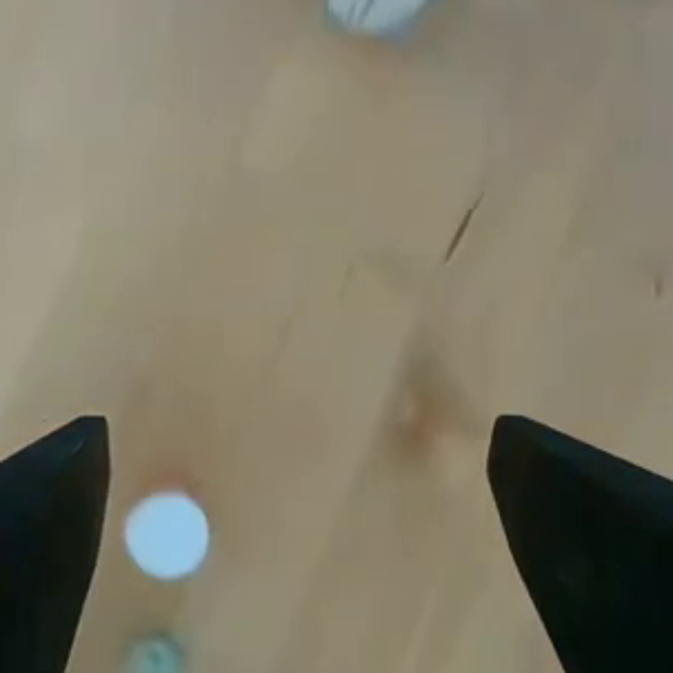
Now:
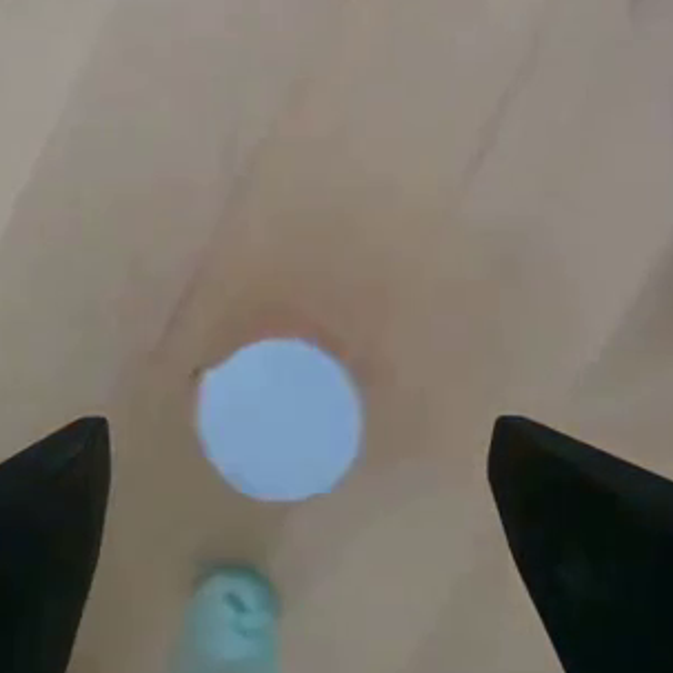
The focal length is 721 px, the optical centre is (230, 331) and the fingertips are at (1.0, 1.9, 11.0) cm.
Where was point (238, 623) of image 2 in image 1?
[158, 669]
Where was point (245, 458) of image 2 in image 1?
[150, 556]
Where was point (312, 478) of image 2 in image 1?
[186, 563]
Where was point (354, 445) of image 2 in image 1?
[208, 548]
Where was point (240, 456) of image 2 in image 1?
[147, 556]
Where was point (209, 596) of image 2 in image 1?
[138, 655]
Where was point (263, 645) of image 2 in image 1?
out of view
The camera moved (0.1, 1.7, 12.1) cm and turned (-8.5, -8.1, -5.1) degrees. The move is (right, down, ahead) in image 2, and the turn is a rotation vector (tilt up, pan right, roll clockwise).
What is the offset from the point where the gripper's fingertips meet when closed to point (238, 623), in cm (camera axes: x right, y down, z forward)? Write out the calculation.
Same point in image 1: (158, 669)
Lens distortion: small
With the camera's turn undone = (158, 669) rotated by (8.5, 8.1, 5.1) degrees = (238, 542)
Shift in y = 542 - 623 = -81 px
Pixels from centre = 542 - 331 = 211 px
Depth = (focal length * move down - pixels from centre * move ahead) / shift = (721 * 1.7 - 211 * 12.1) / (-81) = (1225.7 - 2553.1) / (-81) = -1327.4 / (-81) = 16.4 cm
Right of the camera = (x - centre x) * depth / focal length = (238 - 230) * 16.4 / 721 = 0.2 cm
Down from the camera = (y - centre y) * depth / focal length = (623 - 331) * 16.4 / 721 = 6.6 cm
Offset = (right, down, depth) - fingertips = (0.2, 6.6, 16.4) - (1.0, 1.9, 11.0) = (-0.8, 4.7, 5.4) cm
Between the fingers? no
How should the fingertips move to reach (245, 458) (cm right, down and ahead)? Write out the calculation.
Same point in image 1: (150, 556)
Lens distortion: small, but the shift is too small to rely on once the turn is undone
Depth by eye: about 11.6 cm
Right of the camera = (x - centre x) * depth / focal length = (245 - 230) * 11.6 / 721 = 0.2 cm
Down from the camera = (y - centre y) * depth / focal length = (458 - 331) * 11.6 / 721 = 2.0 cm
Offset = (right, down, depth) - fingertips = (0.2, 2.0, 11.6) - (1.0, 1.9, 11.0) = (-0.8, 0.1, 0.6) cm
Between the fingers? maybe
